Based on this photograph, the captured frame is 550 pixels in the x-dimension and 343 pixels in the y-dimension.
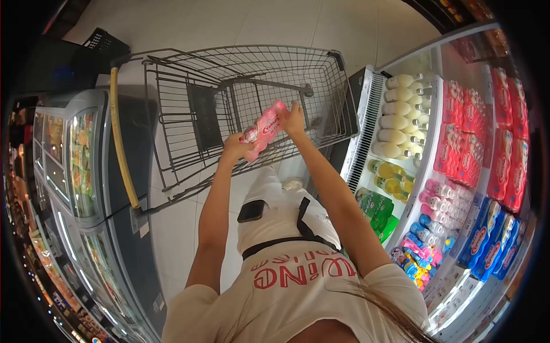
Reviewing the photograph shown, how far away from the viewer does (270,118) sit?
1.761ft

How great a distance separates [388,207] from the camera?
758 mm

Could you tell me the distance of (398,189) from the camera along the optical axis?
0.712 meters

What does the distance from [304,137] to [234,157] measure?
7.48 inches

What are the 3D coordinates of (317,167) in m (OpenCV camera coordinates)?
(0.102, -0.013, 0.413)

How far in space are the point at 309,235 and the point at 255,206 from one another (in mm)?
222

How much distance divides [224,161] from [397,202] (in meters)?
0.990

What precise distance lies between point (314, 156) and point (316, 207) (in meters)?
0.206

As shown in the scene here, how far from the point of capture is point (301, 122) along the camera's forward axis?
0.492 metres

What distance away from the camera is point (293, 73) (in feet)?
2.548

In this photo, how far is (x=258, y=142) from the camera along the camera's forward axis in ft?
1.781

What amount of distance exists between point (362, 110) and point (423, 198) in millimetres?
550

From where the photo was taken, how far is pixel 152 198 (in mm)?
1335

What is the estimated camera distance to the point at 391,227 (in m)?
0.777

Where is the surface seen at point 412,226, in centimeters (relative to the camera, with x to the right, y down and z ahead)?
(62.6, 24.3, 58.5)

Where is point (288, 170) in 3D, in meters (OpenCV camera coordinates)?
(0.104, -0.014, 1.303)

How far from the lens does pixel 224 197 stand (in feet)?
1.362
